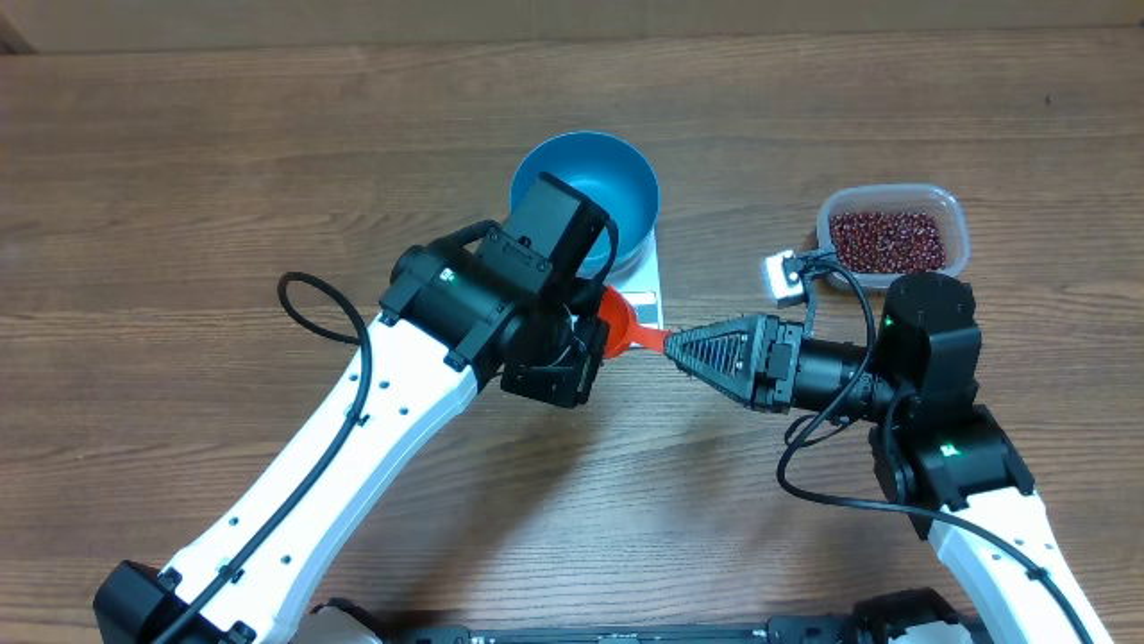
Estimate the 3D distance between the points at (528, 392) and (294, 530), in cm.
25.3
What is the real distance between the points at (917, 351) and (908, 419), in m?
0.056
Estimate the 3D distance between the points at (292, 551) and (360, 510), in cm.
4.6
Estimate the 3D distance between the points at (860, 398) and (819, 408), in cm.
3.1
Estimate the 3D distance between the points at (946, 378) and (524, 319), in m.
0.296
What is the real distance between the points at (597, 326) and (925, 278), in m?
0.241
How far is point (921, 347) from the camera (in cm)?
54.8
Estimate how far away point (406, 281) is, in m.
0.463
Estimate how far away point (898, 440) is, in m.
0.575
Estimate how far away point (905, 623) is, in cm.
67.2
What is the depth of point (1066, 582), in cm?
48.8
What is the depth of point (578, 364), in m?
0.621
